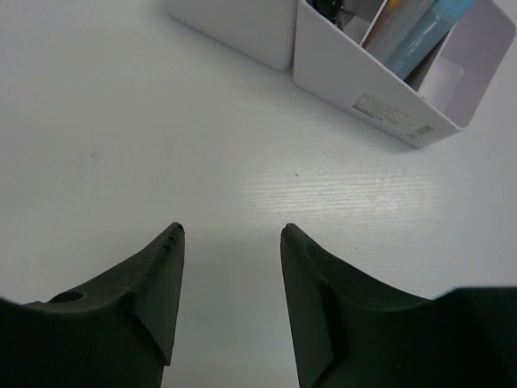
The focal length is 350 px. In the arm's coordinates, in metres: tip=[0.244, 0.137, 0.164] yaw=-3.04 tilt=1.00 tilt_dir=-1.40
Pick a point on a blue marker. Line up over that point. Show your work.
Blue marker: pixel (447, 12)
Where the gripper would land: (255, 232)
Error right in the picture ≈ 0.136 m
Error up in the picture ≈ 0.144 m
Picture right, in the arm's axes = (cos(yaw), sin(yaw)) = (cos(-3.04), sin(-3.04)) = (-0.995, -0.101)
Picture up, in the arm's axes = (-sin(yaw), cos(yaw)) = (0.101, -0.995)
Move = error right × picture right + error up × picture up = 0.136 × (-0.995, -0.101) + 0.144 × (0.101, -0.995) = (-0.121, -0.157) m
New position = tip + move = (0.244, 0.137) + (-0.121, -0.157) = (0.123, -0.020) m
Distance to move = √((-0.121)² + (-0.157)²) = 0.198 m
Lined up before the move (within 0.02 m)? 0.198 ≥ 0.02, so no
